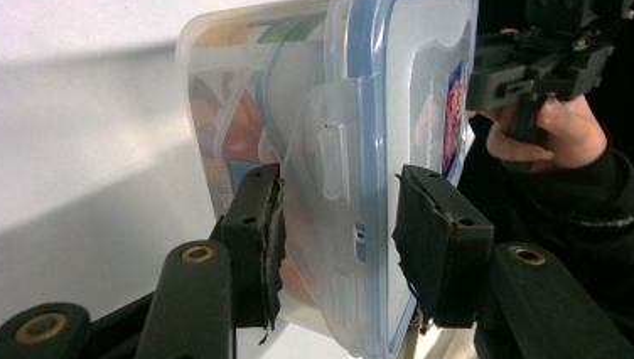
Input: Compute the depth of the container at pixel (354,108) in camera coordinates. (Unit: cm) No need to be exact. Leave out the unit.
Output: 9
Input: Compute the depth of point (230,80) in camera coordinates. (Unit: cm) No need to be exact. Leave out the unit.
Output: 12
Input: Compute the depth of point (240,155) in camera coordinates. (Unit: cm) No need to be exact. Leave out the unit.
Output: 13
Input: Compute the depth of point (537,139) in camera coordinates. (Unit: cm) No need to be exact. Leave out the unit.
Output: 31
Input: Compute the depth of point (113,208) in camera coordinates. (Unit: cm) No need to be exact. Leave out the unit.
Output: 13
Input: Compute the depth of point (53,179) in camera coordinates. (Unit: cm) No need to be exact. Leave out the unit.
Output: 12
